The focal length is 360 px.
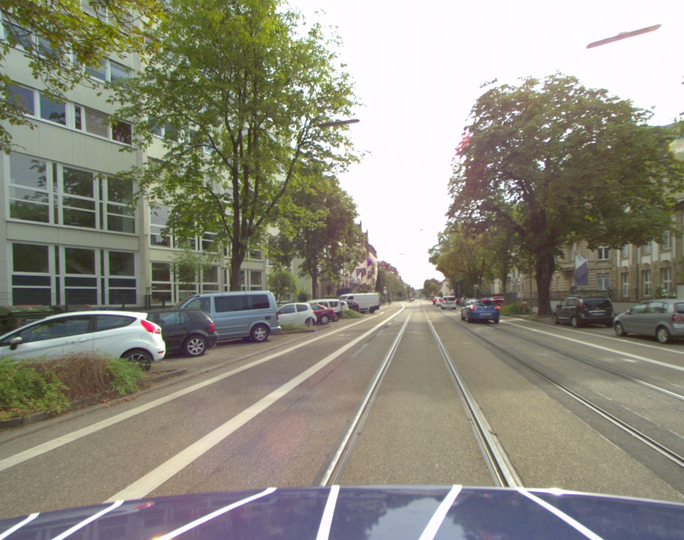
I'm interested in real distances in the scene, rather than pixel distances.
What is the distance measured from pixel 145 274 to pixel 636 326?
22674 millimetres

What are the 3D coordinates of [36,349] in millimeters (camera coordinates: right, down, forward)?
(-5690, 1493, 6491)

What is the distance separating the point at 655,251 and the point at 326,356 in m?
32.7

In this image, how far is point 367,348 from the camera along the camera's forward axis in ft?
38.5

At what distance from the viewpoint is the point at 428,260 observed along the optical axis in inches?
2886

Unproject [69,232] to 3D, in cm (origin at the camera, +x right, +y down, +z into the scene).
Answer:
(-1246, -167, 1649)

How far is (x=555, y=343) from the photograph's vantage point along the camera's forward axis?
40.1 feet

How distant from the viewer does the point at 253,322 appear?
13231 mm

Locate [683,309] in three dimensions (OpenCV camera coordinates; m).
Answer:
(10.66, 1.28, 11.40)

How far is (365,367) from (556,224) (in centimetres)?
1984

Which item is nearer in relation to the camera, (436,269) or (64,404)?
(64,404)

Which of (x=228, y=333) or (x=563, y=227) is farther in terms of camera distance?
(x=563, y=227)

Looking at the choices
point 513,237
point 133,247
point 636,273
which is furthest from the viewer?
point 636,273

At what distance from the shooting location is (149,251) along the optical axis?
22.9 meters

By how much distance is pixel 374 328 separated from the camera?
1948cm

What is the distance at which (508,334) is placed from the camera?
15.7 meters

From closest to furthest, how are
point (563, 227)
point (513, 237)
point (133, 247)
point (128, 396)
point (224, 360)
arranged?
point (128, 396), point (224, 360), point (133, 247), point (563, 227), point (513, 237)

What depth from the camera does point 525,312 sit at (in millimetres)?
30836

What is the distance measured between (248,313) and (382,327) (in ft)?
30.8

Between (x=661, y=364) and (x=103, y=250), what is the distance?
21.5m

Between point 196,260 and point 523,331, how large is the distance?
18888 millimetres

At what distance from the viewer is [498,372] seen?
25.0ft
